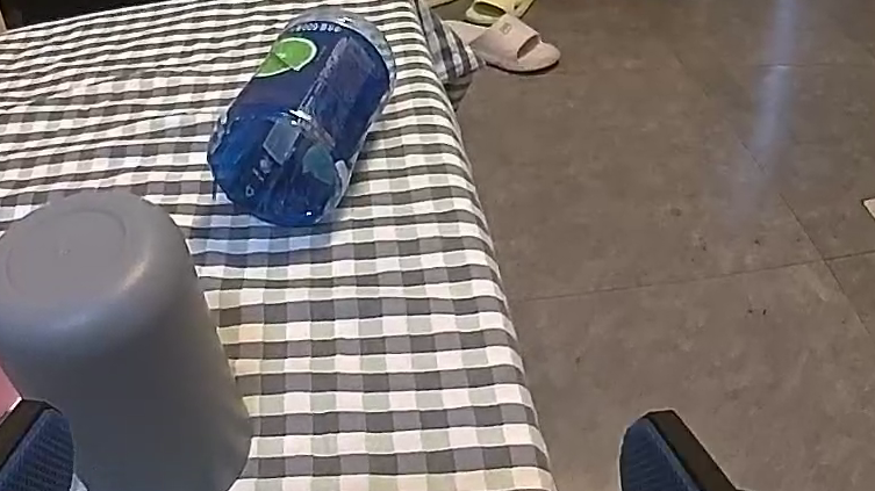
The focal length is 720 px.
Query: If objects were handed over in order from the top of the image to the bottom, which of the blue bottle at (x=288, y=141) or the plain grey cup would be handed over first? Answer in JSON.
Result: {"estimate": "the blue bottle"}
Query: If the gripper ignored the item closer to the image's top edge, which of the plain grey cup or the blue bottle at (x=288, y=141) would it pick? Answer in JSON.
Result: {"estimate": "the plain grey cup"}
Query: Panning which way, right or left, would be sensible if you want the plain grey cup centred in the shot? Answer in JSON.
Result: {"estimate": "left"}
Query: For someone opposite the camera, to bring the blue bottle at (x=288, y=141) closer to the plain grey cup, should I say move it to your right or left? Answer in JSON.
Result: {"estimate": "right"}
Query: If this scene were split into depth-ordered layers for compositing, would the layer for the blue bottle at (x=288, y=141) sit below the layer for the plain grey cup? Answer in JSON.
Result: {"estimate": "yes"}
Query: To push the blue bottle at (x=288, y=141) off the nearer of the photo's left and right edges, which side of it do I poke, left or right? Answer in JSON.
Result: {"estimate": "right"}
